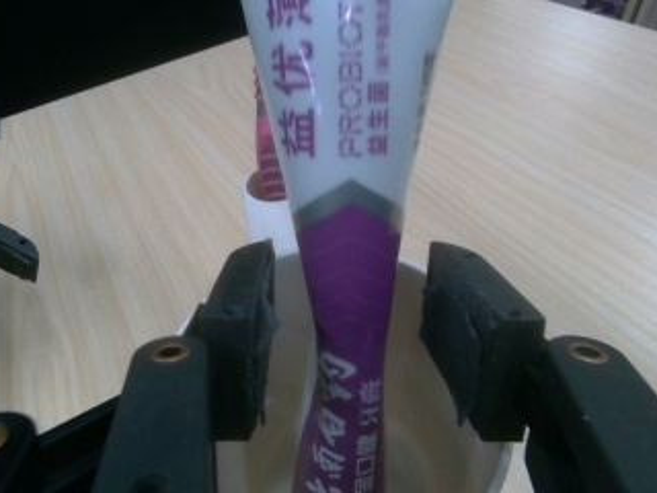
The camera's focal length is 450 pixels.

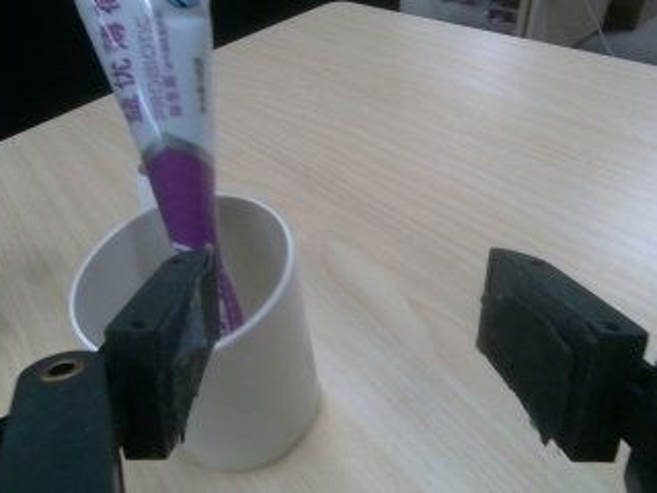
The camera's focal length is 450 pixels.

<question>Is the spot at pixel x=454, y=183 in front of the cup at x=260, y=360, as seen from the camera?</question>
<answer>no</answer>
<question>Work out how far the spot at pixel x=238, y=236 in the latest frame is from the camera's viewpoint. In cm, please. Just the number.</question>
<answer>18.2</answer>
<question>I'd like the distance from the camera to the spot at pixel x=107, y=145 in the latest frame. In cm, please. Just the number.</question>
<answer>41.1</answer>
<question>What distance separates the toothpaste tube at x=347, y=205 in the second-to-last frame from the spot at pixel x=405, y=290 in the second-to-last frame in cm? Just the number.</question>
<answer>3.8</answer>
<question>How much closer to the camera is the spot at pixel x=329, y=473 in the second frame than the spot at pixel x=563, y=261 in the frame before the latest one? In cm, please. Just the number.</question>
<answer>4.6</answer>
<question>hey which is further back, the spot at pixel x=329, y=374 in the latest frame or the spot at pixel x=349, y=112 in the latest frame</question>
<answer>spot at pixel x=349, y=112 in the latest frame</answer>
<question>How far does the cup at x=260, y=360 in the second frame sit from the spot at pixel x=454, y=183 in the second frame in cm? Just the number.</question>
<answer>22.1</answer>
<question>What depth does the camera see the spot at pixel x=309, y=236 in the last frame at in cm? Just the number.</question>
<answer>29.3</answer>
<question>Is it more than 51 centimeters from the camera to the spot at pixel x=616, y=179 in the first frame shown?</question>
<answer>no</answer>
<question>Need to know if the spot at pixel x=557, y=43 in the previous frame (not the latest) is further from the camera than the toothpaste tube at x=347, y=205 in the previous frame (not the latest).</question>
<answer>yes</answer>
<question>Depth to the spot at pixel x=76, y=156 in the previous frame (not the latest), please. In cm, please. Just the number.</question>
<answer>33.6</answer>
